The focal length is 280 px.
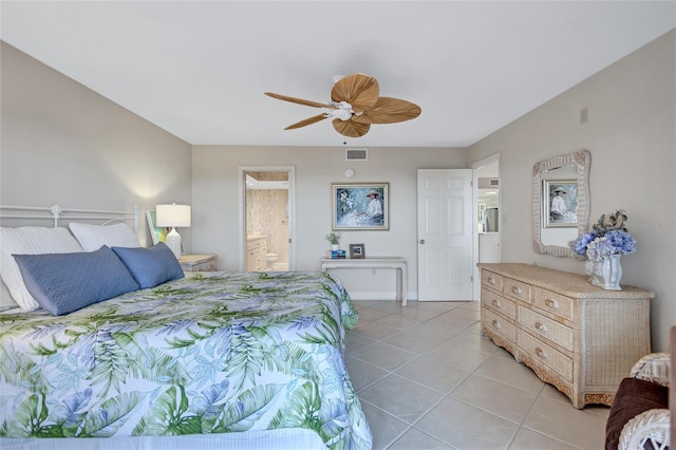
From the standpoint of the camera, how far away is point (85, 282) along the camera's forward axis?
1642 millimetres

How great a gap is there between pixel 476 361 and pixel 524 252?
138 centimetres

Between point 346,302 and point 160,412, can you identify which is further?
point 346,302

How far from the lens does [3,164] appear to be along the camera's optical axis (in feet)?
6.01

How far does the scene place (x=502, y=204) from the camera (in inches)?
137

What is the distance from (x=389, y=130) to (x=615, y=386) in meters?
3.13

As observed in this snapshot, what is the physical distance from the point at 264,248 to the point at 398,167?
4.49 metres

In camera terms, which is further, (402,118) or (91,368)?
(402,118)

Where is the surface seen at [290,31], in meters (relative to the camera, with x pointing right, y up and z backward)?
(-0.29, 1.19, -1.70)

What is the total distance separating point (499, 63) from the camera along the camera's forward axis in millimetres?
2076

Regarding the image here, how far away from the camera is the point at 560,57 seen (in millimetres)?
1999

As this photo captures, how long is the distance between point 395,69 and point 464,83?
68cm

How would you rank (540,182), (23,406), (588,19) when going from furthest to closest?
(540,182) → (588,19) → (23,406)

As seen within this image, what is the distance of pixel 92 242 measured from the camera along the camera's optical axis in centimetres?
209

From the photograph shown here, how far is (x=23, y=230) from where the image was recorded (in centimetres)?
173

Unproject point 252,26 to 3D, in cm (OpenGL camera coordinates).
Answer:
(-51, 120, -167)

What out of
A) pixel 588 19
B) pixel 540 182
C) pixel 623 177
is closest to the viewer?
pixel 588 19

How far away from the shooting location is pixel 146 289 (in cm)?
206

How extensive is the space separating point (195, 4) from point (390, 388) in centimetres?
274

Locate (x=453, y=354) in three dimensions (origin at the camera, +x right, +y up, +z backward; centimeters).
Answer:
(109, -122, -261)

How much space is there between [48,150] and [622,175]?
14.0 feet

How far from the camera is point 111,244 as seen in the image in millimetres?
2221
